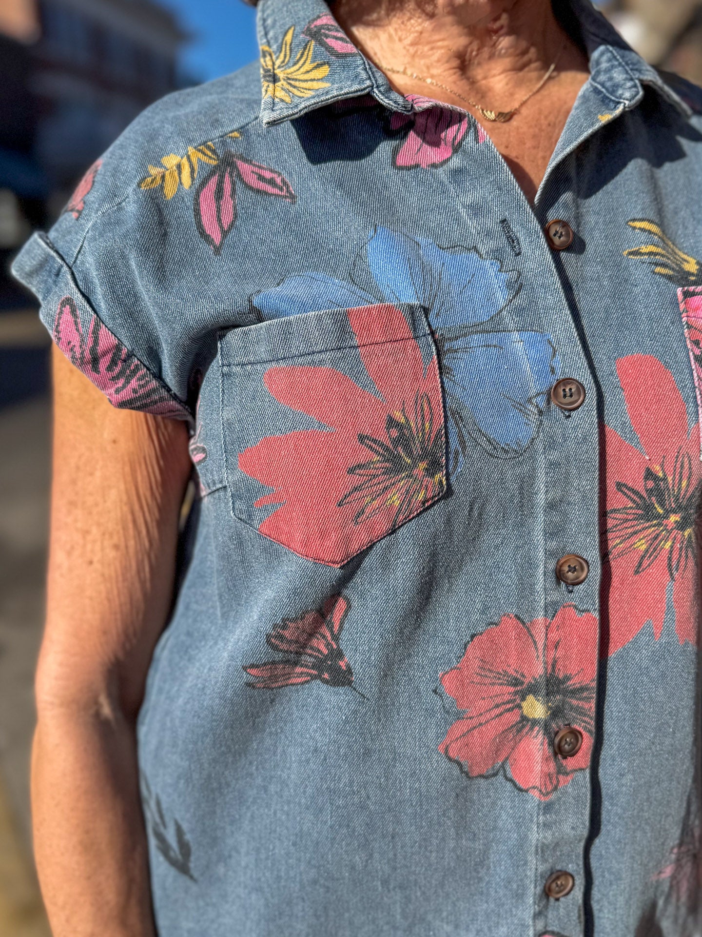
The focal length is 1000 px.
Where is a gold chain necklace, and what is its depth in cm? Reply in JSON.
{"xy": [474, 104], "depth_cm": 59.2}
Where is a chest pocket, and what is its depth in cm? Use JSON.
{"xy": [333, 426], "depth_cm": 52.6}
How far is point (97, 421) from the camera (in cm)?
56.6
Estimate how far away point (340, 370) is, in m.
0.53
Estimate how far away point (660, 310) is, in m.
0.55
